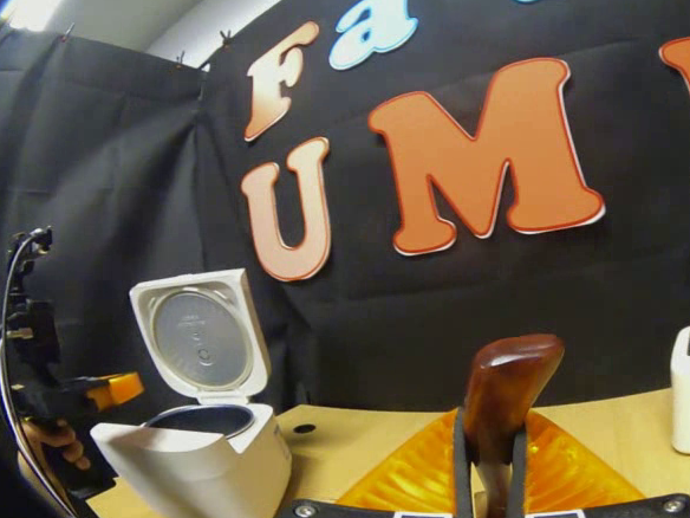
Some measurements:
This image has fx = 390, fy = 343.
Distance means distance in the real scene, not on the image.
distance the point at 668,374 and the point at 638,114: About 19.4in
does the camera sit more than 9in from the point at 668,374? Yes
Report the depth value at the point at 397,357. About 28.9in
